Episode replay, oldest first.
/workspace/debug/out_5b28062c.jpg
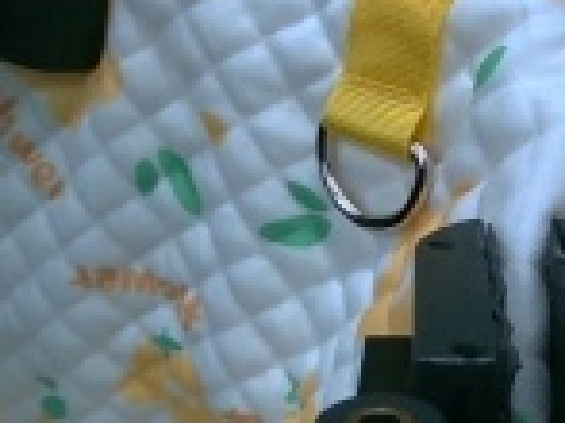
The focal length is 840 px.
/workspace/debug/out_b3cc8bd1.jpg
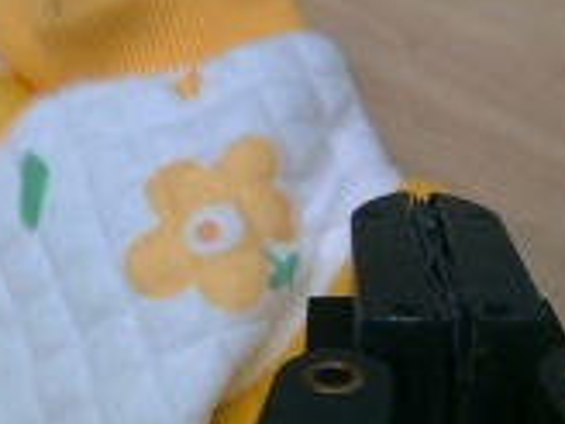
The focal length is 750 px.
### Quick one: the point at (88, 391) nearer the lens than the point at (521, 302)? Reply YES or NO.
NO.

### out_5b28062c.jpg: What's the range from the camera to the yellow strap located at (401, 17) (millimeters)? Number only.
132

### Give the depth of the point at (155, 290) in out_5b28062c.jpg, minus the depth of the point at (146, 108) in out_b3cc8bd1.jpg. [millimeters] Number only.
55

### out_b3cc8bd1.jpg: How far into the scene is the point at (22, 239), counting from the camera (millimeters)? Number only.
132

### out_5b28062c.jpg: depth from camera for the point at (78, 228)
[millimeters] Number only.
189

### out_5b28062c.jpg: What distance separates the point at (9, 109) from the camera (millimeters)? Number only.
189

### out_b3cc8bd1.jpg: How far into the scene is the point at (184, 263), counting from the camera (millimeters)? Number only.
112

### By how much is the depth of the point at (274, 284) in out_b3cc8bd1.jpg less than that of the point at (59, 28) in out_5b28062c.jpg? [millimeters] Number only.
50

